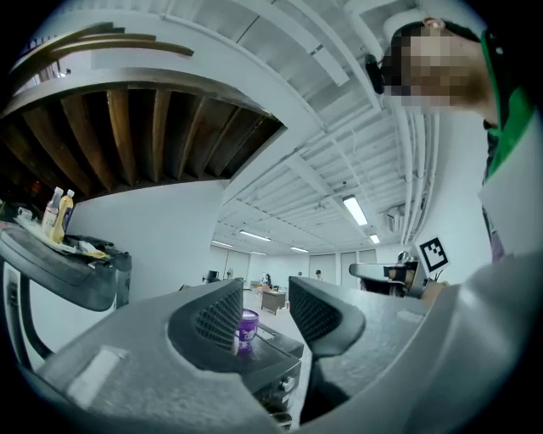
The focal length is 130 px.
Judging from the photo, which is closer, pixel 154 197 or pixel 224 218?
pixel 154 197

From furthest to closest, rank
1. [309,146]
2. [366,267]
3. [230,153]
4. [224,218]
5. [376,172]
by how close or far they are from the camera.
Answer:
1. [224,218]
2. [376,172]
3. [230,153]
4. [309,146]
5. [366,267]

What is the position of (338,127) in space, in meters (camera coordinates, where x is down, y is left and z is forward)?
(-0.761, -0.587, 0.898)

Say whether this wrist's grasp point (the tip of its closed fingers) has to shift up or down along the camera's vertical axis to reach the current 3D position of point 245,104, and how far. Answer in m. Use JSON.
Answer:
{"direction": "up", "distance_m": 0.862}

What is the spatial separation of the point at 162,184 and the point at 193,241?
2.694 feet

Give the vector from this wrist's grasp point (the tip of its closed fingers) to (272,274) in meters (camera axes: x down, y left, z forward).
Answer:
(3.046, -0.149, 6.308)

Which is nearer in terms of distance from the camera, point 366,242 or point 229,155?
point 229,155

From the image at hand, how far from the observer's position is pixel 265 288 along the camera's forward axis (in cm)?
588.8

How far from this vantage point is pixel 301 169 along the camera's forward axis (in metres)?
1.558

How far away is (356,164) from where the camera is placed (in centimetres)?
156.5

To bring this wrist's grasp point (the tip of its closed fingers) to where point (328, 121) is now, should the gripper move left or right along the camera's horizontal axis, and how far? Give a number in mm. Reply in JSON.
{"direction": "right", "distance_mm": 525}

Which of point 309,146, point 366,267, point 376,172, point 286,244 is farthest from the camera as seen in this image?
point 286,244

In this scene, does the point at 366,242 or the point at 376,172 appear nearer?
the point at 376,172

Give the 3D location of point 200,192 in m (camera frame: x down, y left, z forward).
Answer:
(-0.326, 0.980, 1.677)

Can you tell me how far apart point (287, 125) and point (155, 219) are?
1723mm

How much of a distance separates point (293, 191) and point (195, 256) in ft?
6.309

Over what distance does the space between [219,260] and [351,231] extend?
5977 millimetres

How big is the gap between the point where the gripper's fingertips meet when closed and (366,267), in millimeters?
204

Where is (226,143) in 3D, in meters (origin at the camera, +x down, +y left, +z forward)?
(-0.795, 0.480, 1.262)

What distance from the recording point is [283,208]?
2971 mm

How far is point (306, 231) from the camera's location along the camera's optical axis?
4253 mm

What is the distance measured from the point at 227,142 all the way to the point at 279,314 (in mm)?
5115

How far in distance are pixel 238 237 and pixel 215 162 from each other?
4105mm

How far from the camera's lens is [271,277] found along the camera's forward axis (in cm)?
634.7

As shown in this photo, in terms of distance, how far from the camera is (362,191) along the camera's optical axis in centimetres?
167.8

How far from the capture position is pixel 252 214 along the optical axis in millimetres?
3319

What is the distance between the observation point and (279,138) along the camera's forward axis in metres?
1.146
